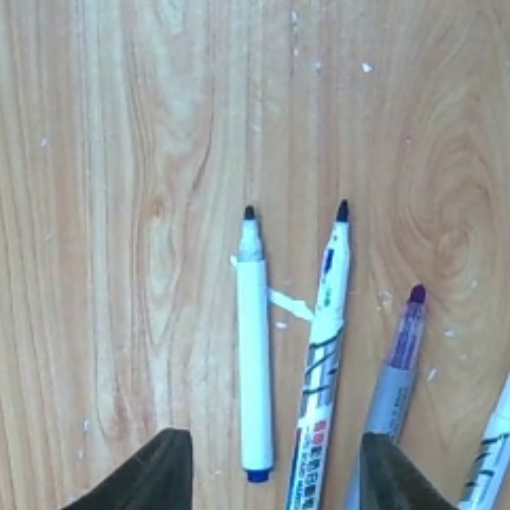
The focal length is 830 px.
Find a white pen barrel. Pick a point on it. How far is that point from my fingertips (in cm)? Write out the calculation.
Where the fingertips would meet: at (273, 454), depth ≈ 14.9 cm
White pen barrel: at (252, 276), depth ≈ 25.3 cm
Forward = object depth − fingertip depth = 25.3 − 14.9 = 10.4 cm
Right of the fingertips ≈ -1.1 cm
Down from the fingertips ≈ -4.1 cm
Total distance = √(forward² + right² + down²) = √(10.4² + (-1.1)² + (-4.1)²) = 11.2 cm
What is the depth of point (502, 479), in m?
0.264
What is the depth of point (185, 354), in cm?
26.7
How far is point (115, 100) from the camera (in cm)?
25.3
